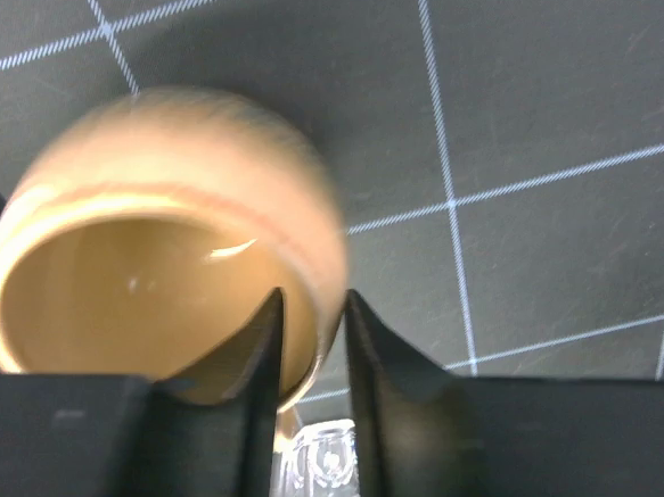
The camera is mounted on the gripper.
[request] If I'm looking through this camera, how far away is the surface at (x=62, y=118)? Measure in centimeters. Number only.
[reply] 16.8
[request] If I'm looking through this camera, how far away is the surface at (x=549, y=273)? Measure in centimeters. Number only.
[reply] 22.3
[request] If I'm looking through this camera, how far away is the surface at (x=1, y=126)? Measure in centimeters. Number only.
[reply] 16.7
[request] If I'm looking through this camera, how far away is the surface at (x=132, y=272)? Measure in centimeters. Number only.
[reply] 16.9
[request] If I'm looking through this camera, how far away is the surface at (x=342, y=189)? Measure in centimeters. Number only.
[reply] 19.2
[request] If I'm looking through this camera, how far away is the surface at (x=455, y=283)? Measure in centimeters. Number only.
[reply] 22.3
